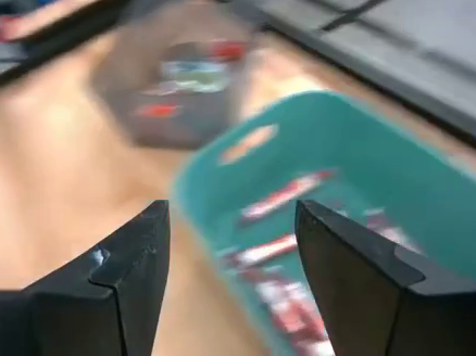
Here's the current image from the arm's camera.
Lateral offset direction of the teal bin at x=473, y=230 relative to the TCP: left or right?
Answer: right
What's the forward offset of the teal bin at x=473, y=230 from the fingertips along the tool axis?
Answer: ~0.083 m
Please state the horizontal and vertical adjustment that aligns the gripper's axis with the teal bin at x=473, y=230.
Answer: right 0.146 m; down 0.058 m
